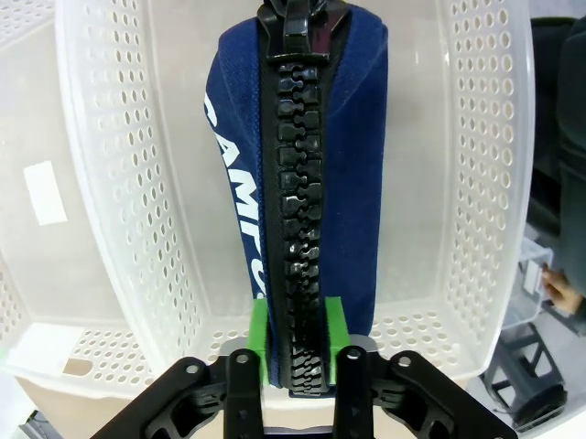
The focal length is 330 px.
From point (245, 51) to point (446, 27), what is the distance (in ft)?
0.478

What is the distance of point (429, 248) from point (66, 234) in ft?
0.926

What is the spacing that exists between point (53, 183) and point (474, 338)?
1.072ft

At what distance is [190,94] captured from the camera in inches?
7.36

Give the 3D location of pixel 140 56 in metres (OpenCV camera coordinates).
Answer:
(-0.093, -0.101, 0.168)

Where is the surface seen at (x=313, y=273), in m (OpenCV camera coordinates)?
(0.006, 0.017, 0.110)

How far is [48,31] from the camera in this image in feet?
0.532

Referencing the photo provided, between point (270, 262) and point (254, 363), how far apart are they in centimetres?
3.3

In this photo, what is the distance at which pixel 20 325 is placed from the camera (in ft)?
0.803

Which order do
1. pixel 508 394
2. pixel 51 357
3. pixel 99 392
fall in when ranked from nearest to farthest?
pixel 99 392 < pixel 51 357 < pixel 508 394

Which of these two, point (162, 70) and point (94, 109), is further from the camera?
point (162, 70)

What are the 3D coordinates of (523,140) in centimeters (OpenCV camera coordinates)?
(11.0, -4.0, 13.0)

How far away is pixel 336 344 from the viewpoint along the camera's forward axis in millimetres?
108

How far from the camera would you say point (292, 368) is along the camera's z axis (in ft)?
0.411

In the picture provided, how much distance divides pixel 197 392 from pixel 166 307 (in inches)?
4.56

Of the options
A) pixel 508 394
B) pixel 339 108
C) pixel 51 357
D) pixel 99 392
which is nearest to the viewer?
pixel 339 108

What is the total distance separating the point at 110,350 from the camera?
0.232 meters

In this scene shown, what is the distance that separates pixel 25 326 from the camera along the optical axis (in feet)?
0.817

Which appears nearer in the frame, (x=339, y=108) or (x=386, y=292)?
(x=339, y=108)

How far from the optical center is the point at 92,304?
0.250 meters

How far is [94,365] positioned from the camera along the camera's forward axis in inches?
8.56

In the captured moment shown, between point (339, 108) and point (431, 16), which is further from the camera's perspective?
point (431, 16)

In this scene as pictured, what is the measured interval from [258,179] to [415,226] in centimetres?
15.4
